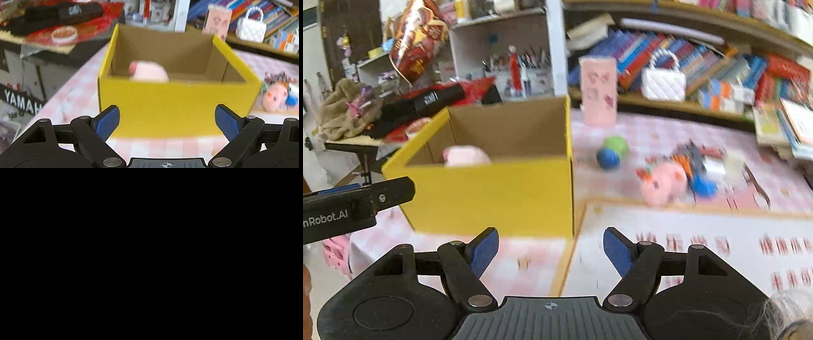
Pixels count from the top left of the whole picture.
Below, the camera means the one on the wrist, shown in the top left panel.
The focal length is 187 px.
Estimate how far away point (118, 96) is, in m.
0.232
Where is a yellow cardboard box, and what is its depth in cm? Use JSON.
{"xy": [179, 105], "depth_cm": 25.2}
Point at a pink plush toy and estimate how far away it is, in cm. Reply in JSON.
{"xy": [149, 71], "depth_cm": 32.6}
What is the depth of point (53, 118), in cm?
27.3
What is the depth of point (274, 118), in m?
0.366
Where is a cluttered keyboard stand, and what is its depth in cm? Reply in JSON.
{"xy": [42, 30], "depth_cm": 51.4}
